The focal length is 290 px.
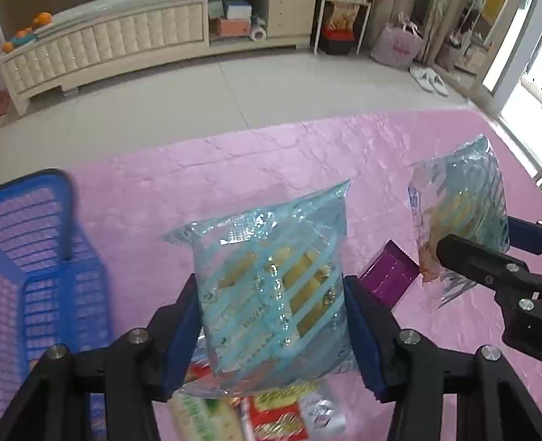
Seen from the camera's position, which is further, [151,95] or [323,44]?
[323,44]

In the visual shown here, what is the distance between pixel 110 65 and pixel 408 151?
1329 mm

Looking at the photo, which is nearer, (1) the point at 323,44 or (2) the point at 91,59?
(2) the point at 91,59

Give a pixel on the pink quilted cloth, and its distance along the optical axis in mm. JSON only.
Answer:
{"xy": [267, 160], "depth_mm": 354}

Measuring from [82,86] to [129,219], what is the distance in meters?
1.32

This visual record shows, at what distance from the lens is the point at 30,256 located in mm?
224

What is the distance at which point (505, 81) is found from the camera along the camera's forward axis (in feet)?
3.65

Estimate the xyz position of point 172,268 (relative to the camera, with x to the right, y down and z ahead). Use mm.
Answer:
(-95, 47, 269)

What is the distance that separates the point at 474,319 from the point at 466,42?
2.40 metres

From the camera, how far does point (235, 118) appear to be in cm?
102.5

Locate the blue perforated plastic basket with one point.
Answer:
(6, 289)

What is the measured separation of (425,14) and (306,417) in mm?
1955

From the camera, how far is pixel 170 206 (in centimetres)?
30.8

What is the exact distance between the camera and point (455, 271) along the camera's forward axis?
12.1 centimetres

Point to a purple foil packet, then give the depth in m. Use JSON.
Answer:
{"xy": [387, 276], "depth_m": 0.271}

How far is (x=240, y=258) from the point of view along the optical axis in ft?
0.29

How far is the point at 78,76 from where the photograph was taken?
103.2 cm

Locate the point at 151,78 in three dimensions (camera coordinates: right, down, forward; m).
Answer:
(-0.561, -0.655, 1.157)

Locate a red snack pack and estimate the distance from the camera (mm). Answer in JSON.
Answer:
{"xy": [278, 424], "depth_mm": 190}

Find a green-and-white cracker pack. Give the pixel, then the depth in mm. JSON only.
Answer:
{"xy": [210, 430], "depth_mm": 183}

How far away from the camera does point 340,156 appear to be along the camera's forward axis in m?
0.37

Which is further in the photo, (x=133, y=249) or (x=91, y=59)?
(x=91, y=59)
